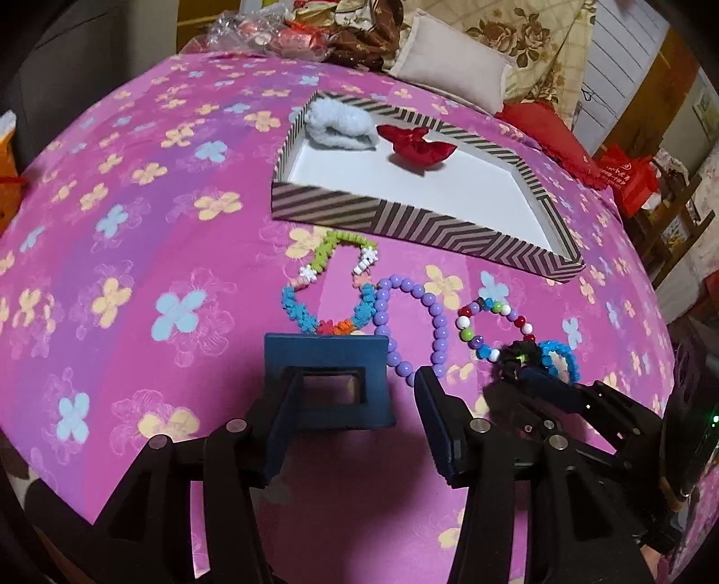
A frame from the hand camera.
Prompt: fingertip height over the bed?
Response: 30 mm

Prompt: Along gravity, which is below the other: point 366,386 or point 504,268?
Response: Point 504,268

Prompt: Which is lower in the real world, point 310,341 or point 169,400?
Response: Point 169,400

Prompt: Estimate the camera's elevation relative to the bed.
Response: 157 mm

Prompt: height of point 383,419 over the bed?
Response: 22 mm

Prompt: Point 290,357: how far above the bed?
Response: 27 mm

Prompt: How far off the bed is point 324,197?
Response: 32 mm

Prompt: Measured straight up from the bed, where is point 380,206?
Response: 33 mm

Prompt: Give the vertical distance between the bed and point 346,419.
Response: 20 mm

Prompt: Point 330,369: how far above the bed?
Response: 25 mm

